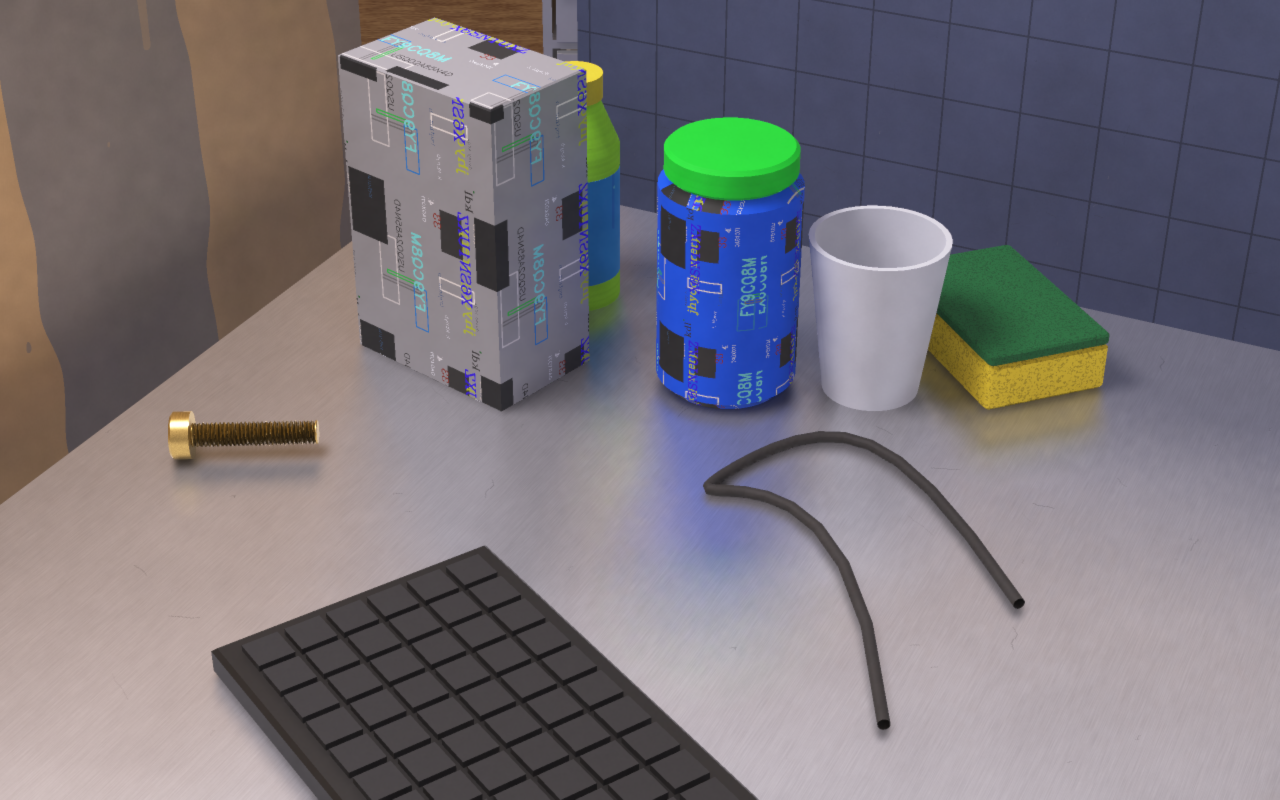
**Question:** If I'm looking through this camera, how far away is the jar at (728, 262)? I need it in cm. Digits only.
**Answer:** 96.9

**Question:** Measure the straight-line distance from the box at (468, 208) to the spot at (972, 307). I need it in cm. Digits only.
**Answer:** 26.4

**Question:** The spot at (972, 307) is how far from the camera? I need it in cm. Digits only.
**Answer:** 104.3

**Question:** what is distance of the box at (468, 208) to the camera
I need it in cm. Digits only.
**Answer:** 96.8

